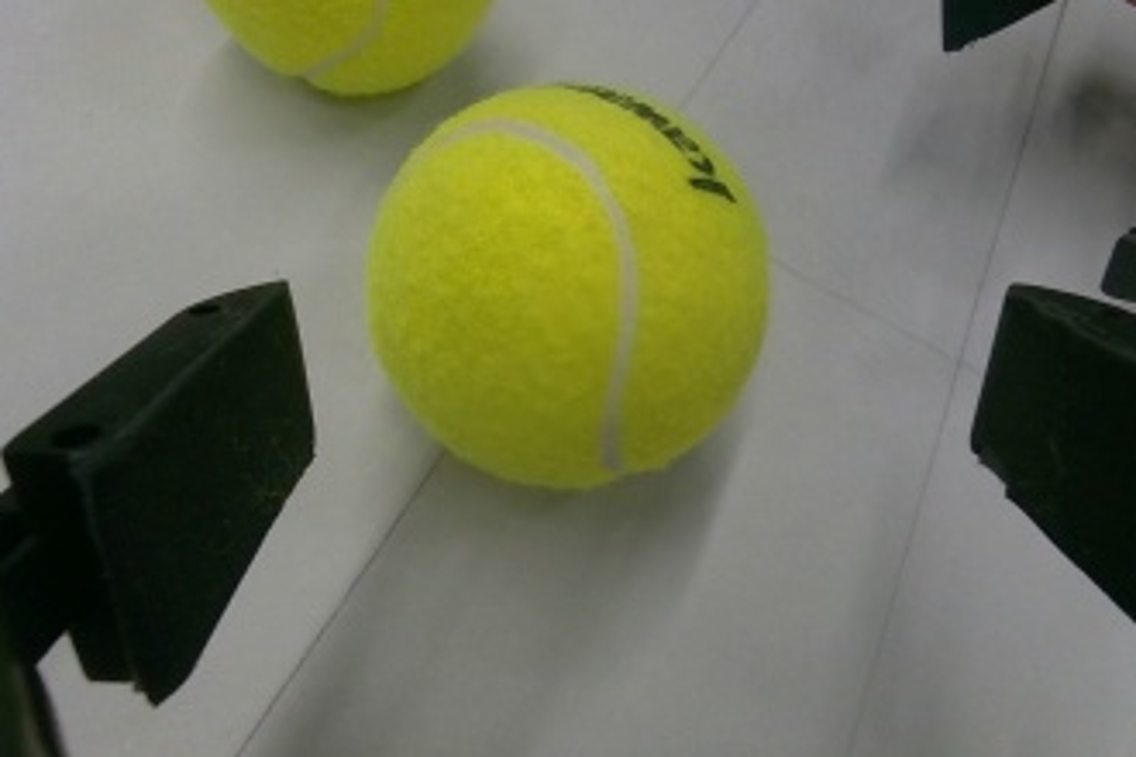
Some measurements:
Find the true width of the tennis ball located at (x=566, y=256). My estimate is 5.8 centimeters.
